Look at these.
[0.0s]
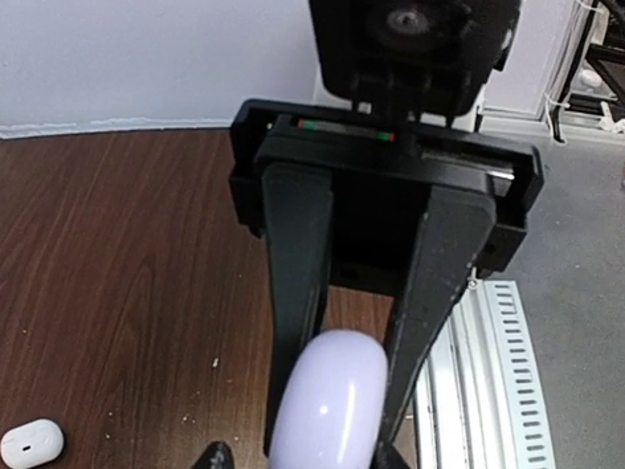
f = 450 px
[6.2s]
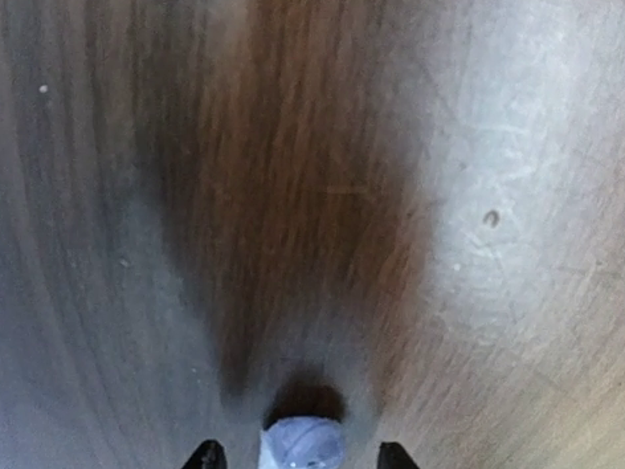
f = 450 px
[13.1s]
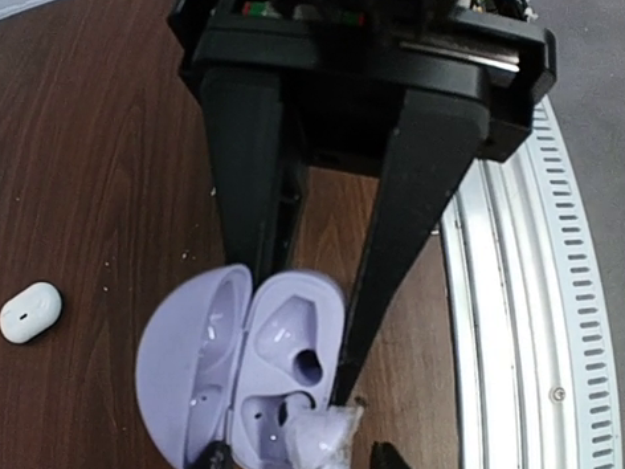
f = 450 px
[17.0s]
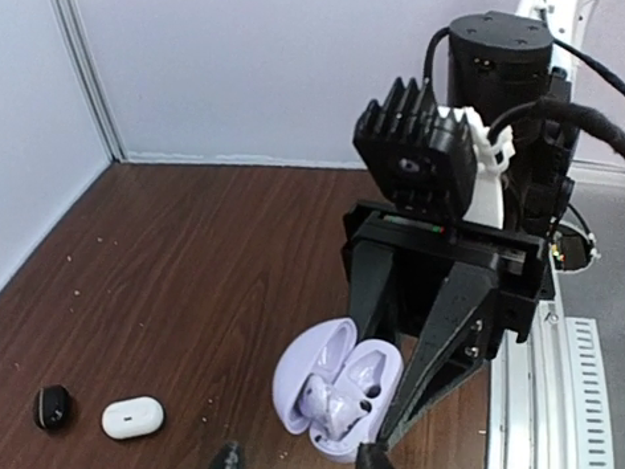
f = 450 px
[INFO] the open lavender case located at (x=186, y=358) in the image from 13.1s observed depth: 8.1 cm
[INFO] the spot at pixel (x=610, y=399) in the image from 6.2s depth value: 9.3 cm
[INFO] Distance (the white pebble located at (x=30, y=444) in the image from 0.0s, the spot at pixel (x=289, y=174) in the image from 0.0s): 36.7 cm
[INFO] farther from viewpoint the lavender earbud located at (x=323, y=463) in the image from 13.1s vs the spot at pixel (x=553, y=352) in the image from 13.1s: the spot at pixel (x=553, y=352) in the image from 13.1s
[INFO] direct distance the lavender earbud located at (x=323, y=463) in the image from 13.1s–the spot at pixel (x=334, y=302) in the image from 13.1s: 3.3 cm
